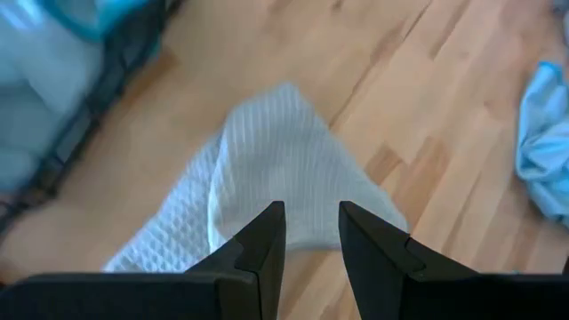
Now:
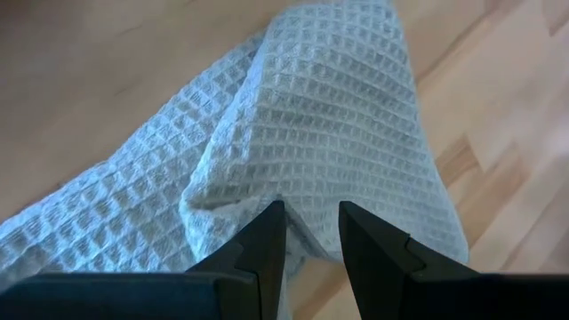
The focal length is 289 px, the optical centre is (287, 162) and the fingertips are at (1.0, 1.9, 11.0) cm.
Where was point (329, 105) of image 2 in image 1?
[271, 153]
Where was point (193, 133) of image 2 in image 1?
[198, 190]
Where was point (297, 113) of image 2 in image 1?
[253, 161]
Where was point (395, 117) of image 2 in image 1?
[319, 149]
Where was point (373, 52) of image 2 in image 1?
[289, 117]
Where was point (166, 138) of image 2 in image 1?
[184, 196]
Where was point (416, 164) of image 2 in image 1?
[346, 173]
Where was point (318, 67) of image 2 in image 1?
[257, 134]
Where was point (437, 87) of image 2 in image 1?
[350, 120]
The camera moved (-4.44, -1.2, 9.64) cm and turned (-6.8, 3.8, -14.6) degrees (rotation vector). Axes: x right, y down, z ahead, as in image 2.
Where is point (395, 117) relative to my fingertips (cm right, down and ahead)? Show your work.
In image 1: (319, 149)
Lens distortion: small
Without the rotation = (319, 149) rotated by (6.8, -3.8, 14.6) degrees = (307, 121)
Disparity in x = 307 - 395 = -88 px
Pixels from centre = 307 - 287 = 20 px
Depth = (focal length · move right - pixels from centre · move ahead) / disparity = (289 · (-4.44) - 20 · 9.64) / (-88) = (-1283.16 - 192.8) / (-88) = -1475.96 / (-88) = 16.8 cm
Right of the camera = (x - centre x) · depth / focal length = (395 - 287) · 16.8 / 289 = 6.3 cm
Down from the camera = (y - centre y) · depth / focal length = (117 - 162) · 16.8 / 289 = -2.6 cm
From the fingertips = (right, down, depth) - fingertips = (6.3, -2.6, 16.8) - (1.0, 1.9, 11.0) = (5.3, -4.5, 5.8) cm
Between the fingers? no
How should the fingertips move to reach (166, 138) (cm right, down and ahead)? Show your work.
In image 1: (184, 196)
Lens distortion: small
Without the rotation = (184, 196) rotated by (6.8, -3.8, 14.6) degrees = (161, 132)
Disparity in y = 132 - 138 = -6 px, too small to triangulate
Estimated depth ≈ 11.8 cm
Right of the camera = (x - centre x) · depth / focal length = (166 - 287) · 11.8 / 289 = -4.9 cm
Down from the camera = (y - centre y) · depth / focal length = (138 - 162) · 11.8 / 289 = -1.0 cm
From the fingertips = (right, down, depth) - fingertips = (-4.9, -1.0, 11.8) - (1.0, 1.9, 11.0) = (-5.9, -2.9, 0.8) cm
Between the fingers? no
